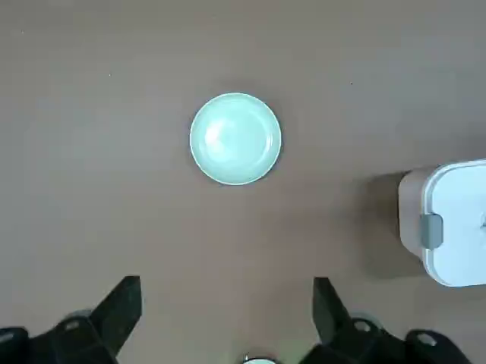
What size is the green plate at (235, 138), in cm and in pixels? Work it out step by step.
Physical span ≈ 19.8 cm
Edge pixels: (235, 93), (235, 184)
Span in pixels = 184 - 93 = 91 px
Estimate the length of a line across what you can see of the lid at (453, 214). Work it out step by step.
Physical span ≈ 23.7 cm
Edge pixels: (453, 164), (453, 286)
Span in pixels = 286 - 164 = 122 px
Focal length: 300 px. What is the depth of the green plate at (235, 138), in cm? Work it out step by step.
Depth = focal length × physical span / span in pixels = 300 × 19.8 / 91 = 65.3 cm
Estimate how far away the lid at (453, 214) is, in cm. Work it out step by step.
Depth = focal length × physical span / span in pixels = 300 × 23.7 / 122 = 58.3 cm
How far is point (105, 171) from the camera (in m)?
0.67
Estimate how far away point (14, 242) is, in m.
0.68
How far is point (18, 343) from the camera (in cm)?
9.1
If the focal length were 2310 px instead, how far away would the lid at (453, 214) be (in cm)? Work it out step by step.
Depth = focal length × physical span / span in pixels = 2310 × 23.7 / 122 = 448.7 cm
